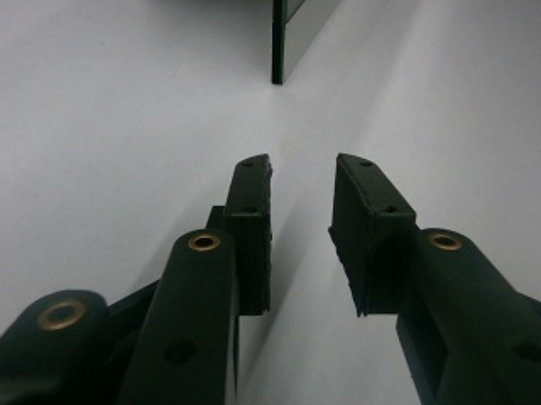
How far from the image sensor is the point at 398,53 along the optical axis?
19.0 centimetres

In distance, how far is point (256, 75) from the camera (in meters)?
0.162

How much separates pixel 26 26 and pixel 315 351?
0.166m

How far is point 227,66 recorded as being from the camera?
0.161 m

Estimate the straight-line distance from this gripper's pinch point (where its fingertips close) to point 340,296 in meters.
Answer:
0.043

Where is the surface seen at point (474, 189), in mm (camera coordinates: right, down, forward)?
(88, -6, 157)

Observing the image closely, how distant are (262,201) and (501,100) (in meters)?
0.170

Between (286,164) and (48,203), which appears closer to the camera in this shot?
(48,203)

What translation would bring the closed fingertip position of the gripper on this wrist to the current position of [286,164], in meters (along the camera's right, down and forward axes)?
(-0.001, -0.010, 0.036)

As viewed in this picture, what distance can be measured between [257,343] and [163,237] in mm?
45

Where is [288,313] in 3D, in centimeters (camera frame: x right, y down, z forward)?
(0.6, 3.5, 11.7)

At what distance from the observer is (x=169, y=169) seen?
13.2 centimetres

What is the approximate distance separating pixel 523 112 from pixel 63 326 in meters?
0.220

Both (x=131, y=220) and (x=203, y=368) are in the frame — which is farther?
(x=131, y=220)

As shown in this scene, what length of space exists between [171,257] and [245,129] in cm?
8.9

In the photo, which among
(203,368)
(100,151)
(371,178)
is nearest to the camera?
(203,368)

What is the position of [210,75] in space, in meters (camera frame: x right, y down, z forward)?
(-0.026, -0.054, 0.157)

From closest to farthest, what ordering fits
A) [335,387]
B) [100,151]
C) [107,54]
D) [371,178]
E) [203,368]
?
1. [203,368]
2. [371,178]
3. [335,387]
4. [100,151]
5. [107,54]

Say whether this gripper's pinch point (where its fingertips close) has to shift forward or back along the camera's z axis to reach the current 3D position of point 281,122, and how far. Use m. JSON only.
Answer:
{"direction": "forward", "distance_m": 0.045}

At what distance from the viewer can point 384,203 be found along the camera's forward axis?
0.078m

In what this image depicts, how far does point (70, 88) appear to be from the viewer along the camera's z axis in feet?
0.459

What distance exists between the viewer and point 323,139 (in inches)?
6.02

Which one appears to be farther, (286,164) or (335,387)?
(286,164)

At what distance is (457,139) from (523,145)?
37mm

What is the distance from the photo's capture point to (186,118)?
144 millimetres

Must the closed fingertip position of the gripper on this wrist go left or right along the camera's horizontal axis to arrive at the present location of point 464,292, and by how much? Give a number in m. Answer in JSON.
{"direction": "right", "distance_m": 0.024}

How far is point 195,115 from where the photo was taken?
146mm
